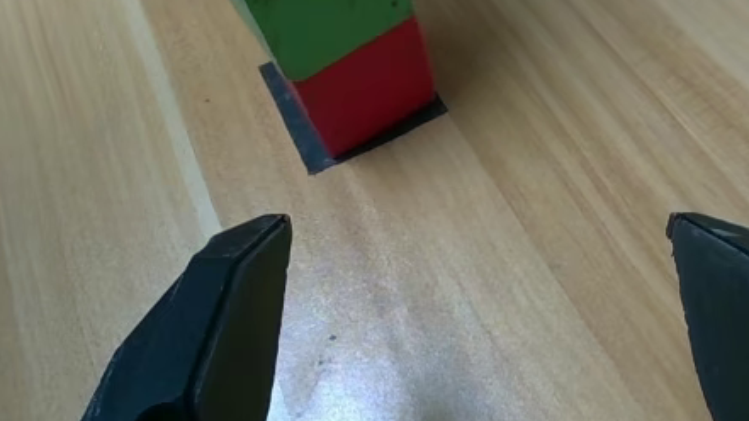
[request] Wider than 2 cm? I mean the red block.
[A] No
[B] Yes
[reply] B
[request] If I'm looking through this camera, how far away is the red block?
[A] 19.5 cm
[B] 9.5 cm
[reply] A
